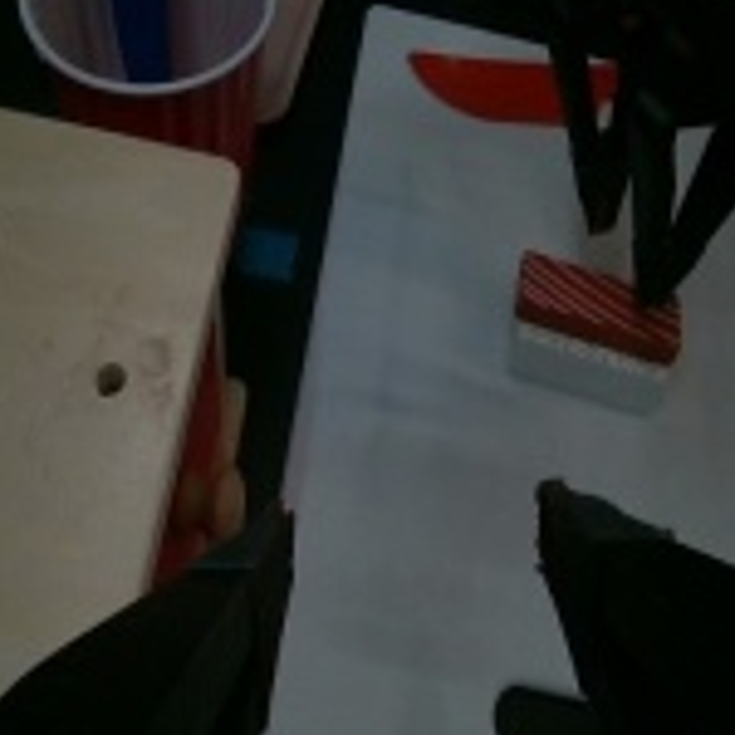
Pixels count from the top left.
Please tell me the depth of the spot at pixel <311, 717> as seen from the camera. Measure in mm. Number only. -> 180
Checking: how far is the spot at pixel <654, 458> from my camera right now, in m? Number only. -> 0.214
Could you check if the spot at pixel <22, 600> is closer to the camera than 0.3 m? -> Yes
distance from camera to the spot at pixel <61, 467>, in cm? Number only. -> 13.7
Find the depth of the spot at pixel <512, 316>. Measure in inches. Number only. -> 9.1
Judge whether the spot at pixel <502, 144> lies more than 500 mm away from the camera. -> No
